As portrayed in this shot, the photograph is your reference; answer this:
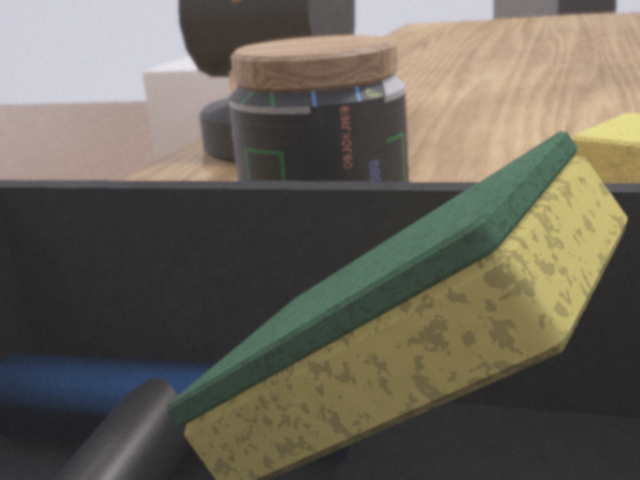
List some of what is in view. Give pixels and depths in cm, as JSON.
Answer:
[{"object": "sponge", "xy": [413, 320], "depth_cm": 14.2}]

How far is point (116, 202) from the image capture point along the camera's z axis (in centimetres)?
27.1

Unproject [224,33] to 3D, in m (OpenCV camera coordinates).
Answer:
(-0.069, -0.150, 0.584)

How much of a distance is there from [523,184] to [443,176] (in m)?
0.38

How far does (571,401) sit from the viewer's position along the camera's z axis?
250 mm

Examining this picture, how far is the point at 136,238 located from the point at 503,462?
139mm

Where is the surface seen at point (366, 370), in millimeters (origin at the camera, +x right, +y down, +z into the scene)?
(9, 25, 152)

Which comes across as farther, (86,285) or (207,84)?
(207,84)

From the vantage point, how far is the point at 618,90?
76.1 centimetres

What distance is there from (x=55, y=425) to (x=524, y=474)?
0.456ft

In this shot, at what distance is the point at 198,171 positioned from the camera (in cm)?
58.8

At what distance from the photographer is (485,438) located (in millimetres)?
242

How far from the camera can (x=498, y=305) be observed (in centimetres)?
13.3

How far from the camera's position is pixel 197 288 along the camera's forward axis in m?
0.27

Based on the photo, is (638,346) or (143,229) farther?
(143,229)

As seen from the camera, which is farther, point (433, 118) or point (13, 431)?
point (433, 118)

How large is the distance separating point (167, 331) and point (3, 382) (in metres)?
0.06

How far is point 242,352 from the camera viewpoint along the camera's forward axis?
7.28 inches
